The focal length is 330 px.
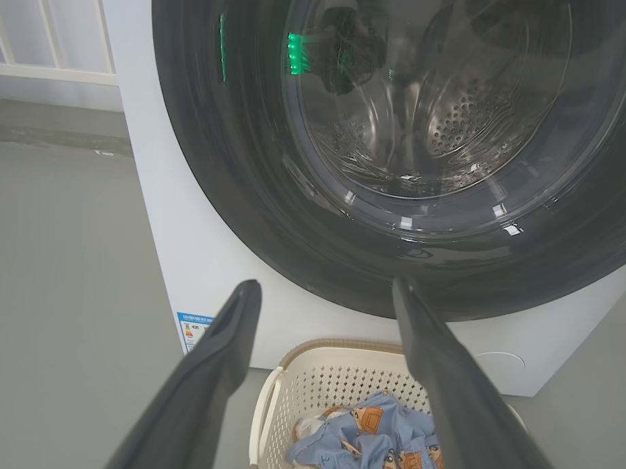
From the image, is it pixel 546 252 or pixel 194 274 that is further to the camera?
pixel 194 274

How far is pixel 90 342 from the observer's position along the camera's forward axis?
23.29 inches

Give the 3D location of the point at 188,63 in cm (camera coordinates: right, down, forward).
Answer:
(-9.7, -13.4, 26.3)

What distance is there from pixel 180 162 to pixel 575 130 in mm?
382

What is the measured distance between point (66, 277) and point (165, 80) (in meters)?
0.623

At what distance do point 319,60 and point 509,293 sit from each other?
30.2 centimetres

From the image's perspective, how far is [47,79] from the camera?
1093mm

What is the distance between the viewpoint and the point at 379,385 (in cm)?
49.1

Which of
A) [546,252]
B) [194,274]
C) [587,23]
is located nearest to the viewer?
[587,23]

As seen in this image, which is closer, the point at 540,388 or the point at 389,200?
the point at 389,200

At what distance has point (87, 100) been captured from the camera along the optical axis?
118.2cm

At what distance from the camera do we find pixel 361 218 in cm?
36.2

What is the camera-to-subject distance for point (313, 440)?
17.17 inches

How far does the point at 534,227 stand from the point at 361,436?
335mm

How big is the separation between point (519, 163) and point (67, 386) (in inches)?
27.15

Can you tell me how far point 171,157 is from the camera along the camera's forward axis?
0.343m

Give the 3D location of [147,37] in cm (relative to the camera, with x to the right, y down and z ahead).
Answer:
(-14.0, -16.6, 28.3)

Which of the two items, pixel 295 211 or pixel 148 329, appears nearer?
pixel 295 211

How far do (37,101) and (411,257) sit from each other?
1.450 meters

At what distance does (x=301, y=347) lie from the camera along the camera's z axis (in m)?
0.452

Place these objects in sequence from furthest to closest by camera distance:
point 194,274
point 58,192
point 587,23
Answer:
point 58,192 > point 194,274 > point 587,23

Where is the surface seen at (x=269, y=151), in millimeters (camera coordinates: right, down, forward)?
(-41, -79, 320)

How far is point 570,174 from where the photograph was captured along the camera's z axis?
0.981 ft
